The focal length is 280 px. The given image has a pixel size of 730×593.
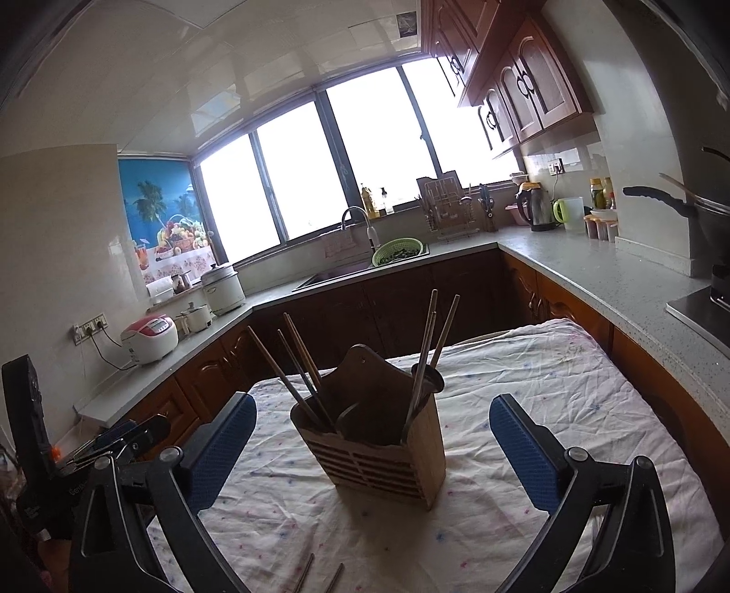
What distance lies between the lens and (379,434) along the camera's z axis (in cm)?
27.0

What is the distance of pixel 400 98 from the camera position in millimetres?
1660

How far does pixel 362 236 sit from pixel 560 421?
68.55 inches

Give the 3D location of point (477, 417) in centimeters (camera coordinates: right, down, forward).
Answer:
(15.5, 15.3, 37.1)

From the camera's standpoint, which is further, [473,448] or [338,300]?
[338,300]

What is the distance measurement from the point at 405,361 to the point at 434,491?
1.083 ft

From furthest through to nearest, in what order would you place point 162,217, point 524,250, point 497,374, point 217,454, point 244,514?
point 162,217 > point 524,250 > point 497,374 > point 244,514 > point 217,454

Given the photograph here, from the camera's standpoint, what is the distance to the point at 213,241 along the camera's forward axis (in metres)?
2.23

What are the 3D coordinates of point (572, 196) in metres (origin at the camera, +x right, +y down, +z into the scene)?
(1.095, -0.634, 1.137)

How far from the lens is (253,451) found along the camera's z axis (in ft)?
1.42

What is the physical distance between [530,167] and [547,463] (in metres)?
2.14

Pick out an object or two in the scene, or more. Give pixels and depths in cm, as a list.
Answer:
- slatted wooden utensil holder (379, 449): 23.9 cm

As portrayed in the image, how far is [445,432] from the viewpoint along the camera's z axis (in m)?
0.37

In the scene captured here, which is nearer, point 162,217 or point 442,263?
point 442,263

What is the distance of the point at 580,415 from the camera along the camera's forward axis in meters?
0.28

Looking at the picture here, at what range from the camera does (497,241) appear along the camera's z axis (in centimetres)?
123.9

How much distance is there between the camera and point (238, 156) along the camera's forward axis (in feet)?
6.52

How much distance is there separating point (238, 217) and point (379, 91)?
159.2 cm
